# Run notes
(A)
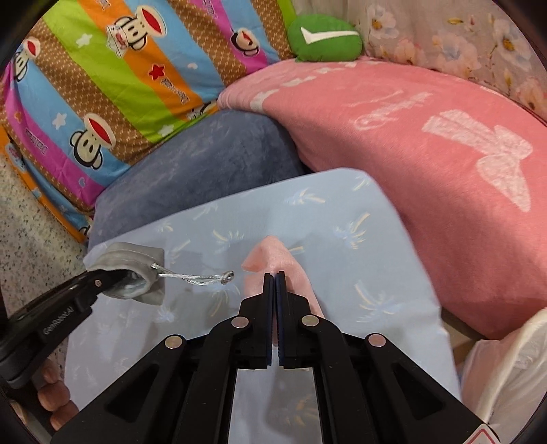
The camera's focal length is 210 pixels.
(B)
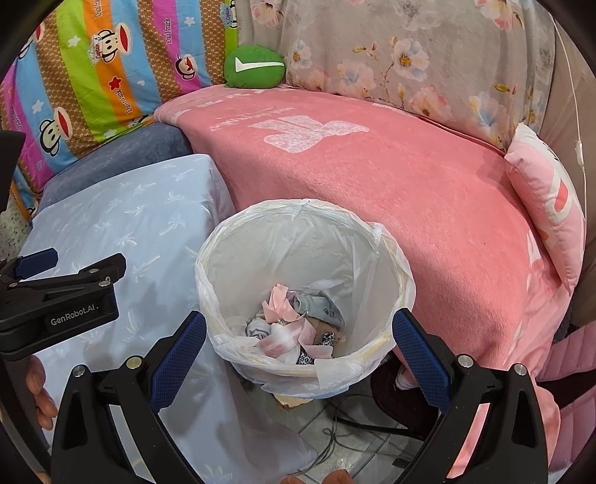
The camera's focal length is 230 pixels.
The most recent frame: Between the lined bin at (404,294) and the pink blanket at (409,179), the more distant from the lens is the pink blanket.
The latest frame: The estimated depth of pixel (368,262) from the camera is 32 cm.
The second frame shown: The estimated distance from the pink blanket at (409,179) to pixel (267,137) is 30 cm.
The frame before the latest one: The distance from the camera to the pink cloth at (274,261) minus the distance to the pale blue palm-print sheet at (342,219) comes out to -11 cm.
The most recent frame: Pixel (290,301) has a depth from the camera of 45 cm.
